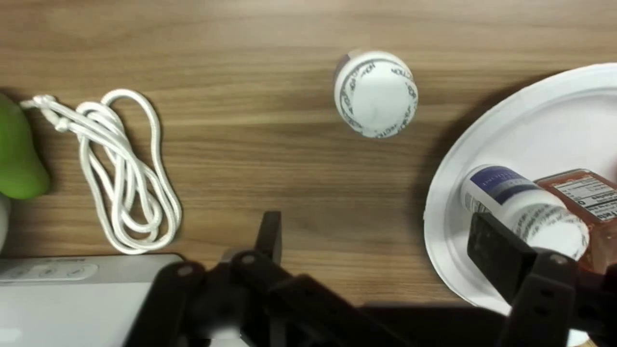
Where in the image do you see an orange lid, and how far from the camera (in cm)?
I can't answer that: there isn't an orange lid in the photo.
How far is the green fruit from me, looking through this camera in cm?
26.9 cm
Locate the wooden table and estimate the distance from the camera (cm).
(298, 159), 28.7 cm
